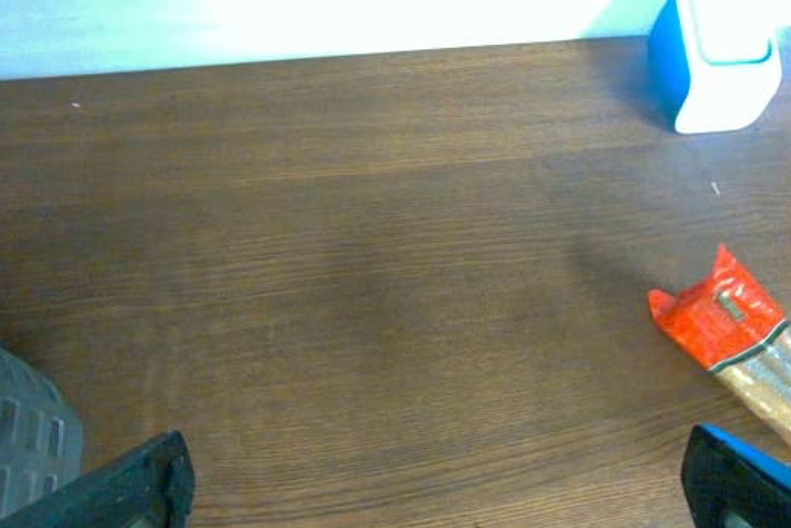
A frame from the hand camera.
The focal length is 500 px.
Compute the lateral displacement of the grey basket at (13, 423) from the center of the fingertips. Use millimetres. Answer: 223 to the left
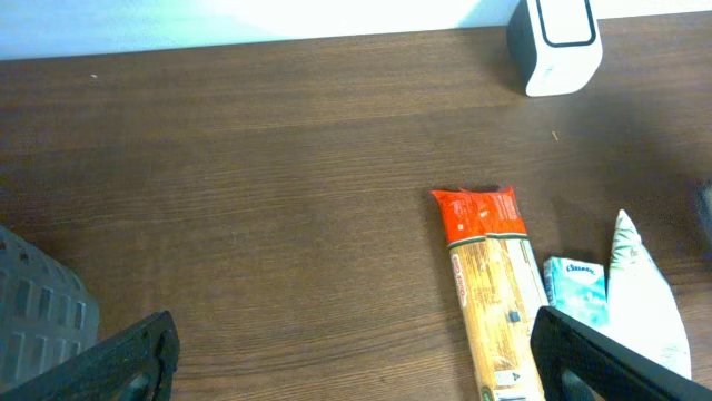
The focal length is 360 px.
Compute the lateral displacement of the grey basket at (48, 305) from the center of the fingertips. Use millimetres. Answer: 216 to the left
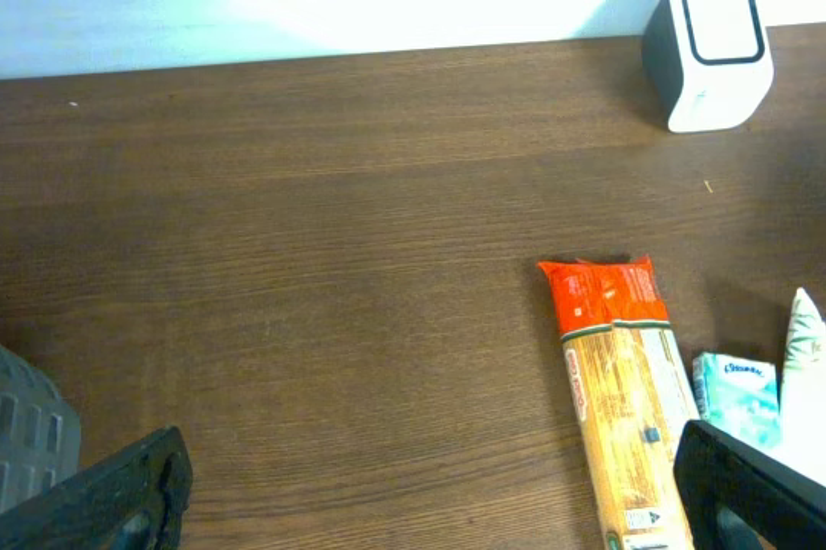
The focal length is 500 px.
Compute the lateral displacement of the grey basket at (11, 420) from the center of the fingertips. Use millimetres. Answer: 216 to the left
